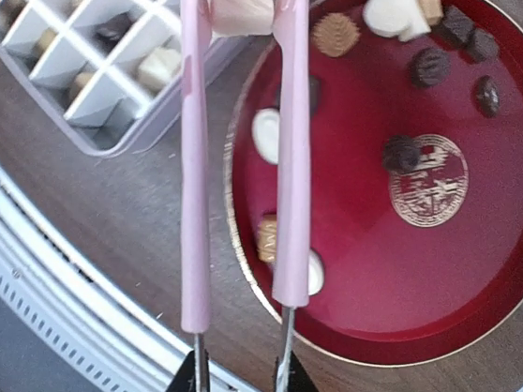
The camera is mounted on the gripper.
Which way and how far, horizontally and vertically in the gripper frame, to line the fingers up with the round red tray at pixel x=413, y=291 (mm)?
144 to the right, 77 down
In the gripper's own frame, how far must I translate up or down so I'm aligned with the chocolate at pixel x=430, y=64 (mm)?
96 up
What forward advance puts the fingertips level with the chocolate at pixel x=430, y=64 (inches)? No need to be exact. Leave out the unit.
5
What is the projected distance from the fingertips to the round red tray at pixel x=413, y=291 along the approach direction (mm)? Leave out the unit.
112
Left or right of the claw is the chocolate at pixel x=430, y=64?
right
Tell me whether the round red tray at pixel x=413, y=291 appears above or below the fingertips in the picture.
above
